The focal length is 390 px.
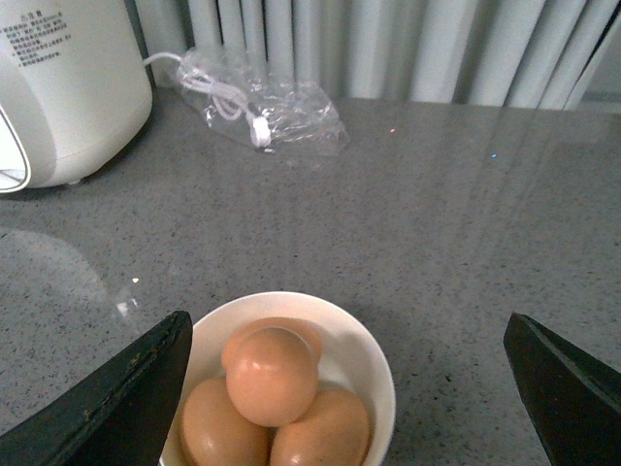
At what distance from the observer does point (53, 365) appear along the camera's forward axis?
0.247m

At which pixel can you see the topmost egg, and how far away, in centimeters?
[273,373], 16.4 centimeters

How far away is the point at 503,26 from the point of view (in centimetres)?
47.6

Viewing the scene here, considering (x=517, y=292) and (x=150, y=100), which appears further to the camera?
(x=150, y=100)

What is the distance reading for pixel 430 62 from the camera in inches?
20.30

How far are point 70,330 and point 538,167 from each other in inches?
18.61

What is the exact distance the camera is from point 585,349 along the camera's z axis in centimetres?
26.3

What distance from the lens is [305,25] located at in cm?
48.2

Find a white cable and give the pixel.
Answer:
(260, 131)

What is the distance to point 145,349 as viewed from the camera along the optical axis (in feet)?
0.265

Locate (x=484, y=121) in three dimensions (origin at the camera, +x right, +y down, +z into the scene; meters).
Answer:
(0.228, -0.152, 0.504)

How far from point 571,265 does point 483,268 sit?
7.7 centimetres

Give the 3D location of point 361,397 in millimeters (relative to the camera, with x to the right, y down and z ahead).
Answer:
(27, 87, 209)

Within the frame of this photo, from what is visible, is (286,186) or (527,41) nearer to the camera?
(286,186)

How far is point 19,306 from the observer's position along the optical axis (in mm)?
280

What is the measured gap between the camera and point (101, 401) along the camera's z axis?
0.066 m

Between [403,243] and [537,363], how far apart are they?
0.823ft

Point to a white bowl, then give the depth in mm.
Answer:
(383,380), 197 mm

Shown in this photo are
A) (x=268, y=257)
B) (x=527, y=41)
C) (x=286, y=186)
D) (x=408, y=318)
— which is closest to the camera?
(x=408, y=318)

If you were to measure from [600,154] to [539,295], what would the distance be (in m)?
0.264
